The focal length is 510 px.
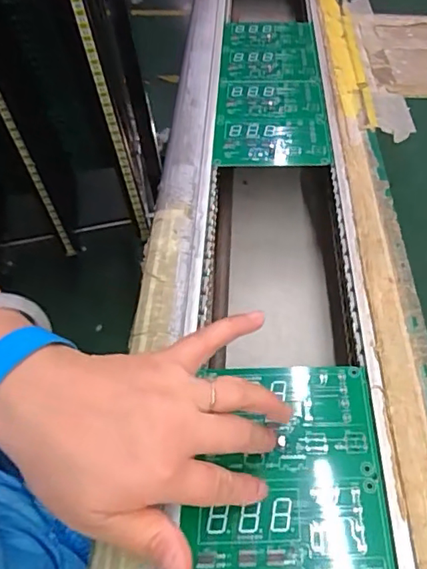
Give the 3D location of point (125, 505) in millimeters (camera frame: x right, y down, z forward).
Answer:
(-41, 106, 275)

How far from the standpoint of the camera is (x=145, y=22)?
240.8cm

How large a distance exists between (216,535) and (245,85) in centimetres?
48.7

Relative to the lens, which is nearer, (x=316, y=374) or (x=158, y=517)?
(x=158, y=517)

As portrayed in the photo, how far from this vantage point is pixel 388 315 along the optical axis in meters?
0.387

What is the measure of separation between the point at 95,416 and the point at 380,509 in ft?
0.593

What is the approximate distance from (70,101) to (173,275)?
2.744 feet

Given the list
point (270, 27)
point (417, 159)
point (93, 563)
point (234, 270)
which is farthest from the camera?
point (270, 27)

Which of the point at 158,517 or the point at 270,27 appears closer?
the point at 158,517

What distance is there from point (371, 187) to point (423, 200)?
0.050 metres

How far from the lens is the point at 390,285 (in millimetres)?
402

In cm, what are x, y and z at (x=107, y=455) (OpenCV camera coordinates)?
(-5.0, 8.2, 27.2)

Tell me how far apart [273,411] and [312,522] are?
0.069 metres

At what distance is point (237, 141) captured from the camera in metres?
0.543

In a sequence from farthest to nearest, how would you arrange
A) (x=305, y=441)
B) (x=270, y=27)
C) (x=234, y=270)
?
(x=270, y=27) > (x=234, y=270) > (x=305, y=441)

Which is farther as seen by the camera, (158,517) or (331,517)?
(331,517)

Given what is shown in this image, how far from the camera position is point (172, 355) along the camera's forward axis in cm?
30.5

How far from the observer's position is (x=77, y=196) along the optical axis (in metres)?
1.319

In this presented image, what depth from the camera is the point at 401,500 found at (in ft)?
1.042

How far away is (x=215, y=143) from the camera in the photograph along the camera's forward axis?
55.3cm

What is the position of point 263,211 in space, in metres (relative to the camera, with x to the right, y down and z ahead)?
(0.063, -0.092, 0.623)

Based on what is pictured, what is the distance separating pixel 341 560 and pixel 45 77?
106.7 centimetres

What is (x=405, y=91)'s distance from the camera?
571 mm
